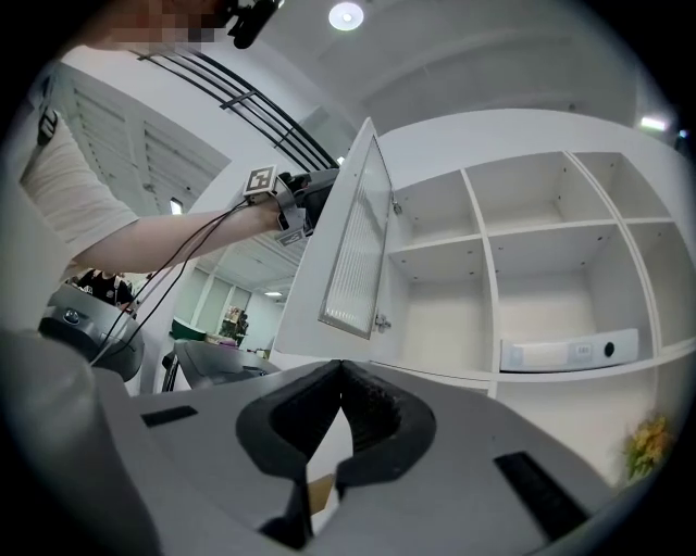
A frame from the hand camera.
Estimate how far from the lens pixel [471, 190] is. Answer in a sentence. The depth is 15.2 inches.
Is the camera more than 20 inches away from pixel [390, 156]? Yes.
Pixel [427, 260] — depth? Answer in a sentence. The depth is 18.6 inches.
